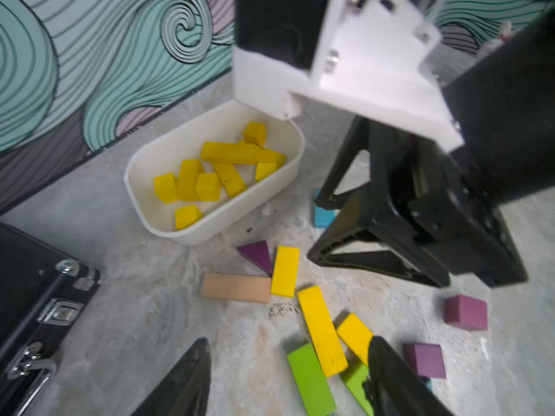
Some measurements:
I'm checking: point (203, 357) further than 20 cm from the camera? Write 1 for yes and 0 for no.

0

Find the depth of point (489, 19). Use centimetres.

50.4

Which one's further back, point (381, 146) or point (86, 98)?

point (86, 98)

